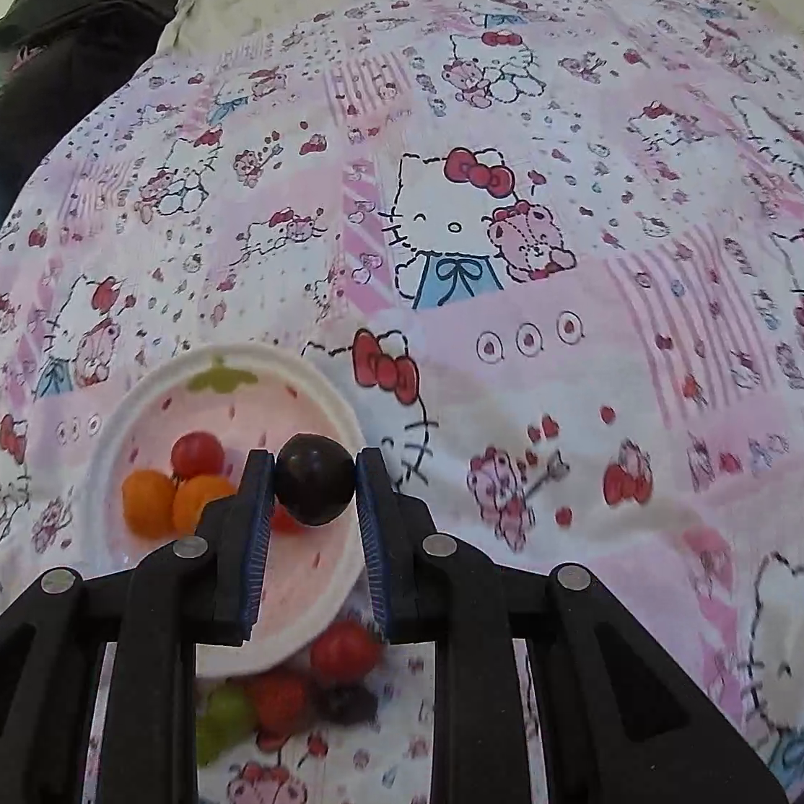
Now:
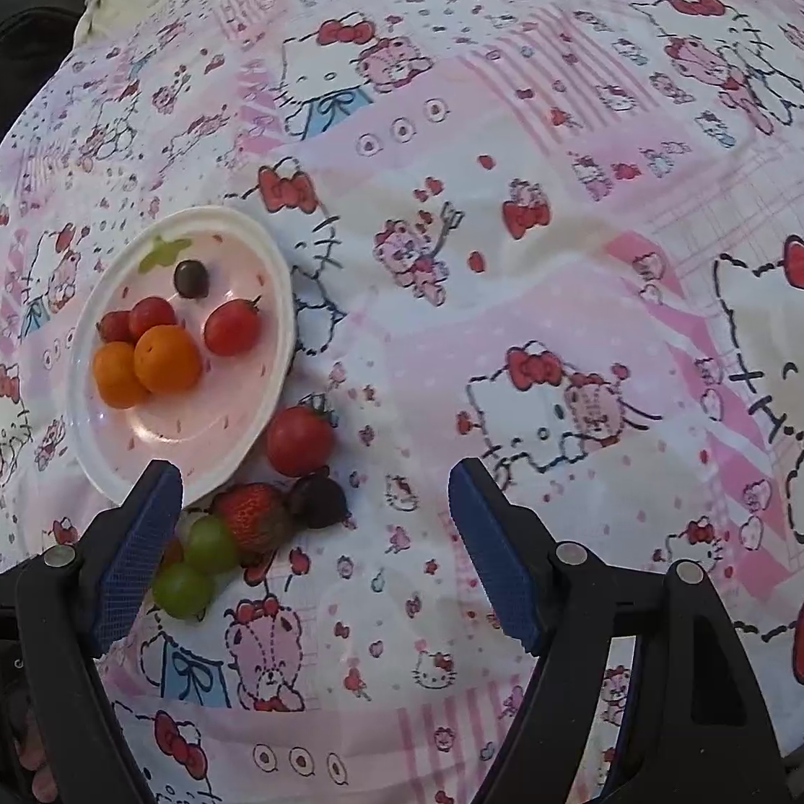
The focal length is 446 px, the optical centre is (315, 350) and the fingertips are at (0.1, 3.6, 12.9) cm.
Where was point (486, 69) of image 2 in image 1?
[633, 295]
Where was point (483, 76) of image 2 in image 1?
[628, 304]
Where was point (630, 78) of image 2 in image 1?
[760, 345]
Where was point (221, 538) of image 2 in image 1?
[242, 707]
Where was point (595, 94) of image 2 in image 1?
[727, 363]
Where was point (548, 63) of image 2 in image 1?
[694, 309]
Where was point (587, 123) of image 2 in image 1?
[713, 400]
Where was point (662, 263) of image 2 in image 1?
[725, 558]
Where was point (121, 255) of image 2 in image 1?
[172, 360]
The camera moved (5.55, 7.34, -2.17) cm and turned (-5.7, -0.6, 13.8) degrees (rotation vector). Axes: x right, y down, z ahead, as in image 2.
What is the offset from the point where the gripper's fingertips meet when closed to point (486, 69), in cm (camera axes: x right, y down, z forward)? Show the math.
Same point in image 1: (633, 295)
Lens distortion: too large to triangulate
Depth by eye ≈ 20.4 cm
Right of the camera ≈ 9.8 cm
Down from the camera ≈ -16.0 cm
From the fingertips = (right, down, depth) - fingertips = (9.8, -16.0, 20.4) - (0.1, 3.6, 12.9) = (9.7, -19.6, 7.5) cm
Between the fingers? no
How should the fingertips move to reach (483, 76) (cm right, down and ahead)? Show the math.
Same point in image 1: (628, 304)
Lens distortion: too large to triangulate
Depth by eye ≈ 20.5 cm
Right of the camera ≈ 9.6 cm
Down from the camera ≈ -15.5 cm
From the fingertips = (right, down, depth) - fingertips = (9.6, -15.5, 20.5) - (0.1, 3.6, 12.9) = (9.5, -19.1, 7.6) cm
Between the fingers? no
